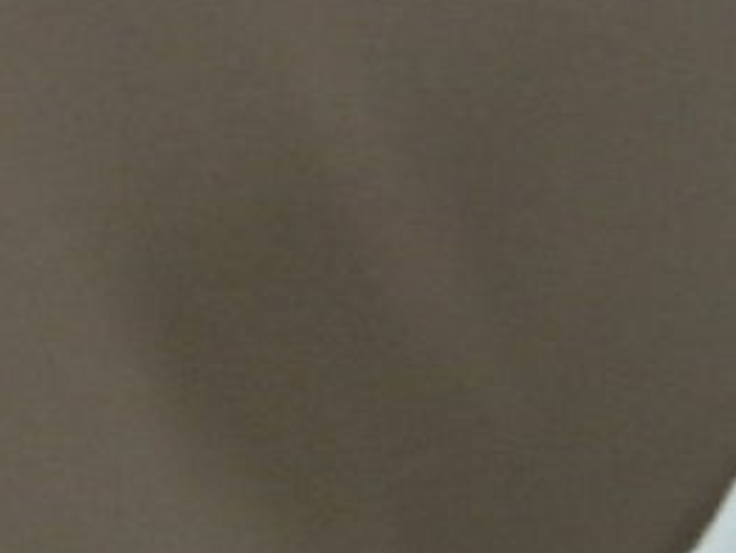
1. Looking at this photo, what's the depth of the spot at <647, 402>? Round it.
16cm
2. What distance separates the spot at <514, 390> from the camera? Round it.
16cm
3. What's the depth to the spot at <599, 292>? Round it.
16cm
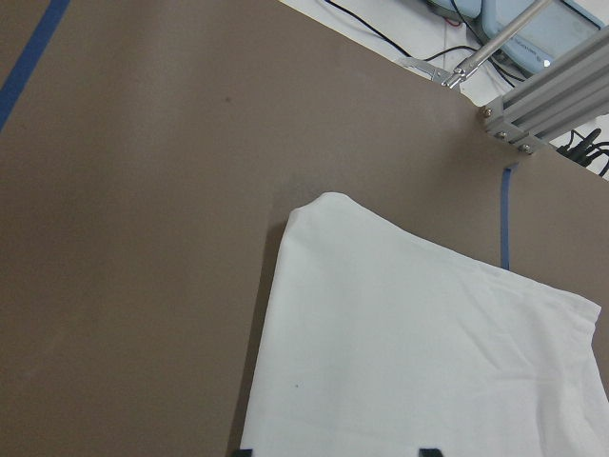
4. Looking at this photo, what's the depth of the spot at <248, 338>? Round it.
28cm
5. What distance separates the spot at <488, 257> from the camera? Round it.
39cm
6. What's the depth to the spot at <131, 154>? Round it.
28cm
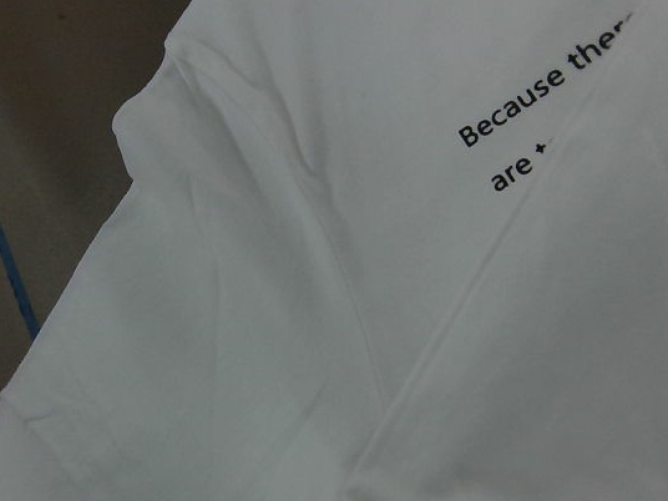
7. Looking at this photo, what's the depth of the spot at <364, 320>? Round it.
26cm
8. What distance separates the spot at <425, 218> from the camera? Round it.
25cm
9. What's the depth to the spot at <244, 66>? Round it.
29cm
